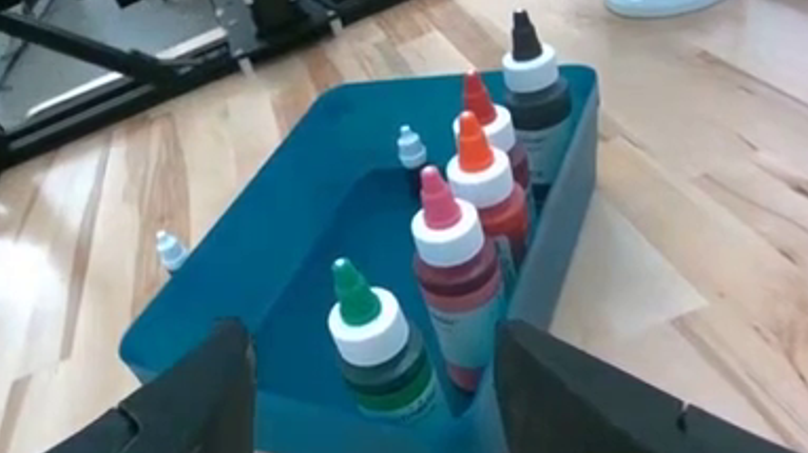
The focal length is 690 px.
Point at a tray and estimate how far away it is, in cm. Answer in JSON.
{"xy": [323, 209], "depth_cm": 47.7}
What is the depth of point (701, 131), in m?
0.417
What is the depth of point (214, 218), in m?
0.542
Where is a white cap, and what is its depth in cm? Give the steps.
Pixel: (372, 342)
Edge pixels: (335, 345), (402, 313)
Size in pixels = sqrt((402 - 335)^2 + (345 - 313)^2) = 74 px
Real size ≈ 2.7 cm
Depth = focal length * real size / size in pixels = 690 * 2.7 / 74 = 25.2 cm
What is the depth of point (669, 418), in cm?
7.1
